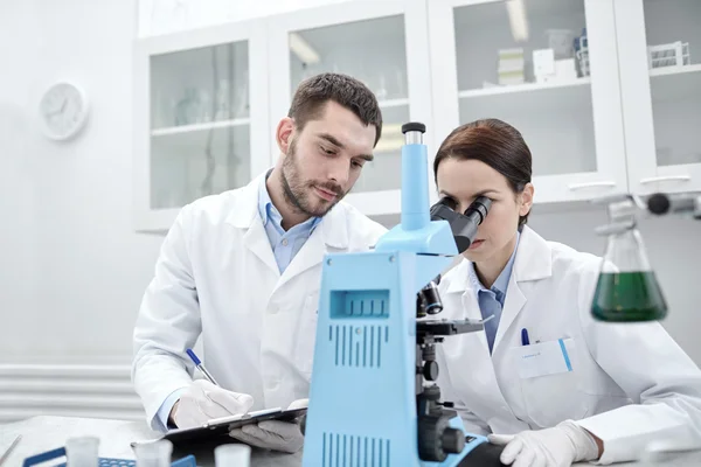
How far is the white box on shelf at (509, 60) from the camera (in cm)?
225.4
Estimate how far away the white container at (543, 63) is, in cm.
220.5
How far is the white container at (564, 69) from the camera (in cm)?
216.2
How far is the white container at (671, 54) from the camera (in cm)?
205.3
